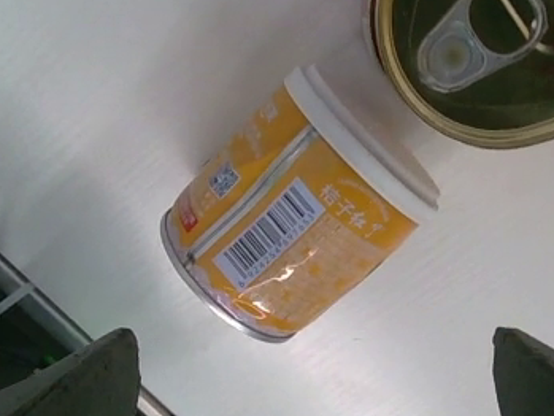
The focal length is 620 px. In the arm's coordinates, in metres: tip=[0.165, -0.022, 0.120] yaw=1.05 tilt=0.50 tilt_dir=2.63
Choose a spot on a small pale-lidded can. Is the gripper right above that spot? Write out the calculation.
Small pale-lidded can: pixel (316, 189)
Going straight down, the gripper lands at: (317, 271)
Error right in the image ~ 0.000 m
Error up in the image ~ 0.026 m
Image right, in the arm's axes = (cos(yaw), sin(yaw)) = (cos(1.05), sin(1.05)) = (0.498, 0.867)
Image up, in the arm's axes = (-sin(yaw), cos(yaw)) = (-0.867, 0.498)
Move = error right * image right + error up * image up = 0.000 * (0.498, 0.867) + 0.026 * (-0.867, 0.498) = (-0.023, 0.013) m
Goal = tip + move = (0.165, -0.022) + (-0.023, 0.013) = (0.142, -0.009) m
Length of the move = sqrt((-0.023)**2 + 0.013**2) = 0.026 m
Lined up (within 0.02 m)? 0.026 >= 0.02, so no
